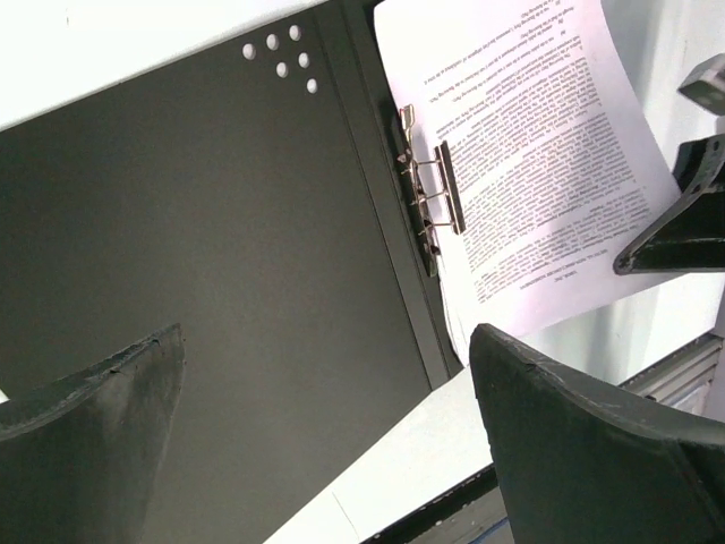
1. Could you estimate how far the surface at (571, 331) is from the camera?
It's roughly 534 mm from the lens.
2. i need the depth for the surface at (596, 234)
I'd estimate 424 mm.
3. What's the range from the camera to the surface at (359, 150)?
Around 314 mm.
